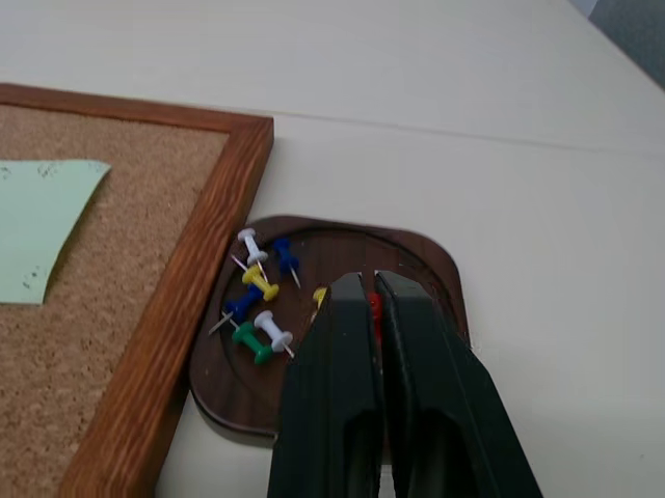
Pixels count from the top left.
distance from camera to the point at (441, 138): 9.5 in
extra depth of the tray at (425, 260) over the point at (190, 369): 1.5 in
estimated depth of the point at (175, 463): 4.5 in
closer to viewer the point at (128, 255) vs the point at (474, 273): The point at (128, 255)
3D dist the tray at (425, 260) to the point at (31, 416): 5.3 in
